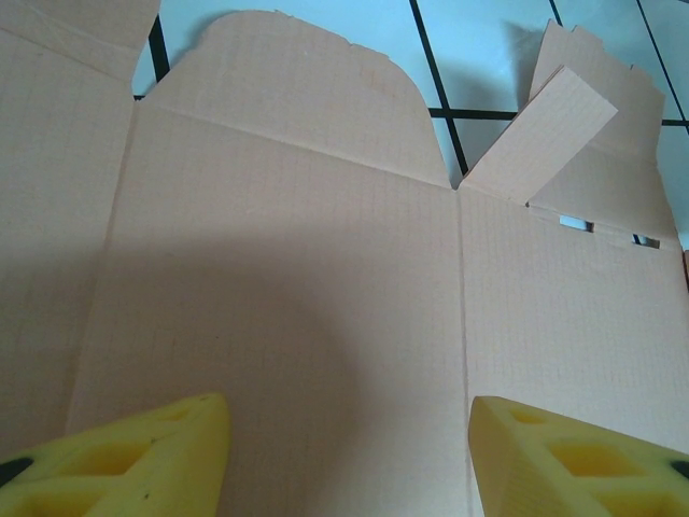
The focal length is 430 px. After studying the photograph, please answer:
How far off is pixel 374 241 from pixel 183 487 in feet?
0.271

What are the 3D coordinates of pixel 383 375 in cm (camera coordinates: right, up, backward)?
(1.2, -3.3, -12.1)

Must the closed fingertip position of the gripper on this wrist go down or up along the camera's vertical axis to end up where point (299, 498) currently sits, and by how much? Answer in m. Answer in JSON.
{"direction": "down", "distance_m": 0.023}

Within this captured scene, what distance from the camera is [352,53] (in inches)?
5.73

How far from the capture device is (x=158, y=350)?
9.6cm

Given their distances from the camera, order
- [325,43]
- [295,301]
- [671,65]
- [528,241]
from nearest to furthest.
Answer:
1. [295,301]
2. [325,43]
3. [528,241]
4. [671,65]

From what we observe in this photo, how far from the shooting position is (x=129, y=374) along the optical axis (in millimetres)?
92

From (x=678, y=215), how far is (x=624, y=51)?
101 mm

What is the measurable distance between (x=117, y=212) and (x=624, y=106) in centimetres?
25.3

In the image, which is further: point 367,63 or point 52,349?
point 367,63

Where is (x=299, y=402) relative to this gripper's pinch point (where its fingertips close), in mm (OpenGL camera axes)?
(-12, -2, -14)

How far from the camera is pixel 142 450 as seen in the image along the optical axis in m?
0.071

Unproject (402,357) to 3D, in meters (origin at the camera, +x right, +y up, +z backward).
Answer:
(0.018, -0.028, -0.125)

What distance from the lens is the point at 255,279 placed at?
0.110 meters

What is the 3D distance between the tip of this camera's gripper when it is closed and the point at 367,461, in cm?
2.7

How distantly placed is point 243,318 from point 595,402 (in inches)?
5.42

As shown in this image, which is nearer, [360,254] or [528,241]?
[360,254]

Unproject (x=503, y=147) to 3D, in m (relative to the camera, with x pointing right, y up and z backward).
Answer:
(0.056, 0.040, -0.148)

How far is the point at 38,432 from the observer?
0.083 metres

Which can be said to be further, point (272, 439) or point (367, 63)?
point (367, 63)

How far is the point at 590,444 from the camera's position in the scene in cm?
7.1

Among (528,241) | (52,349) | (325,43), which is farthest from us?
(528,241)

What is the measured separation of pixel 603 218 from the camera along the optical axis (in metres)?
0.192

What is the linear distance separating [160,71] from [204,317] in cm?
6.6

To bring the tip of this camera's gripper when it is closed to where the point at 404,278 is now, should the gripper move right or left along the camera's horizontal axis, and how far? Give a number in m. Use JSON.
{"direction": "right", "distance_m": 0.018}

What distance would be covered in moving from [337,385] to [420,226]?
58mm

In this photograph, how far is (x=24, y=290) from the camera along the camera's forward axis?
0.087m
